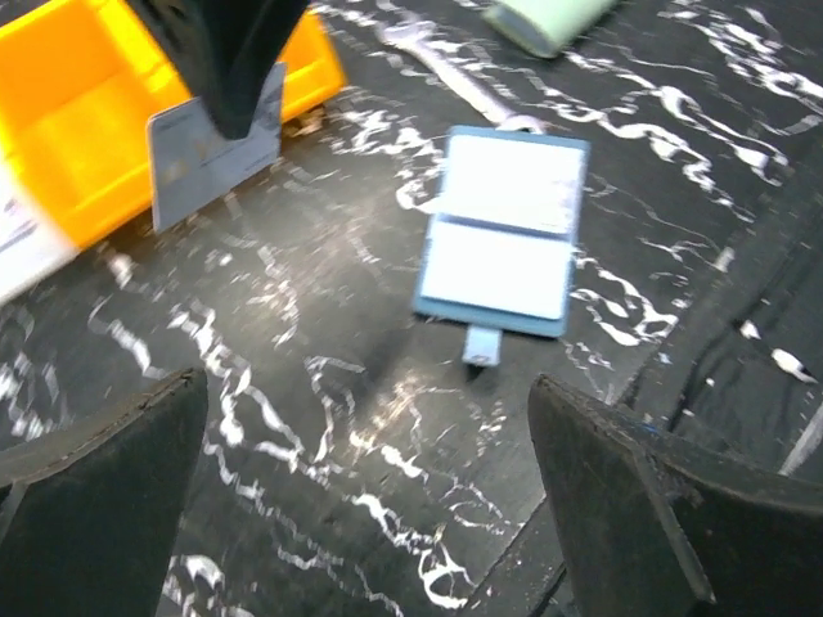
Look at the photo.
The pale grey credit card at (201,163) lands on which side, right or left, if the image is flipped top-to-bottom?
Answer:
Left
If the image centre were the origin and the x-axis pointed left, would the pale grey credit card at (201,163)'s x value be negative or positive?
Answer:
Positive
